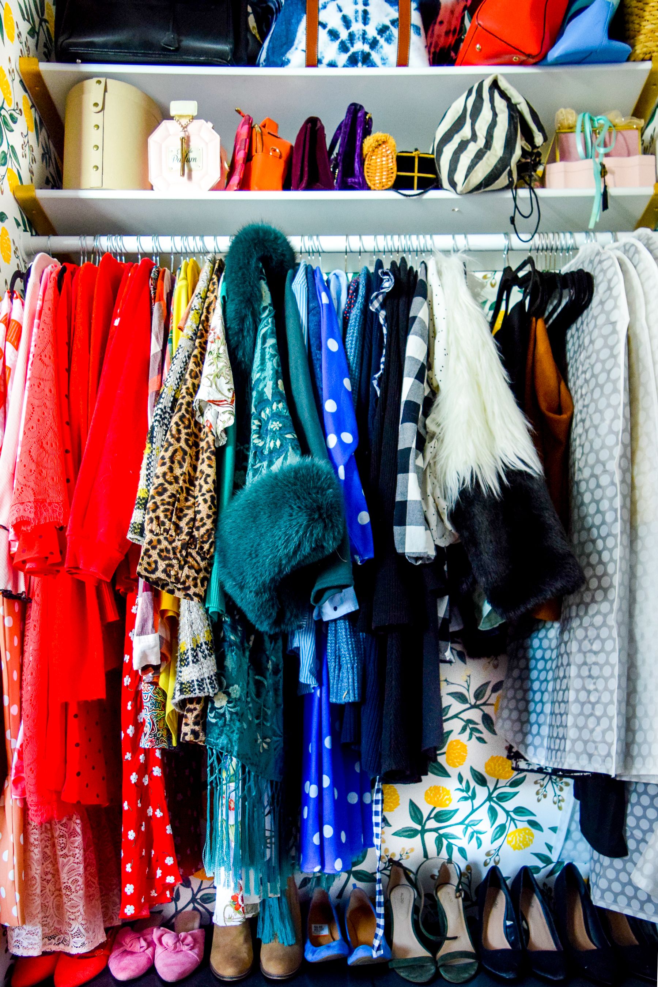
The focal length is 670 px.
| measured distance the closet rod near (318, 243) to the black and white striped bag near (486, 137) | 38 centimetres |
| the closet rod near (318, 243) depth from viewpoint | 131 centimetres |
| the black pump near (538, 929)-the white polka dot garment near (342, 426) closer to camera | the white polka dot garment |
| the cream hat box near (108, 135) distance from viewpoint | 139 centimetres |
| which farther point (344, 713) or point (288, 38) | point (288, 38) |
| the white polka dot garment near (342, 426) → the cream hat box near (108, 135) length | 85 centimetres |
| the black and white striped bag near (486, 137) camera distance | 128 centimetres |
